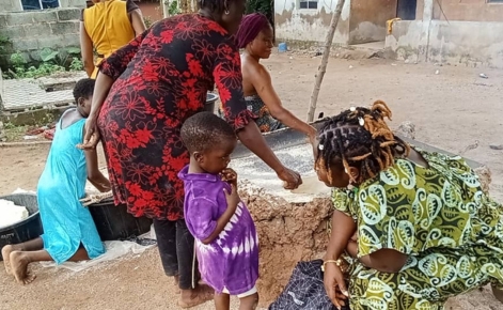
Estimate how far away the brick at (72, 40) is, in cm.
828.9
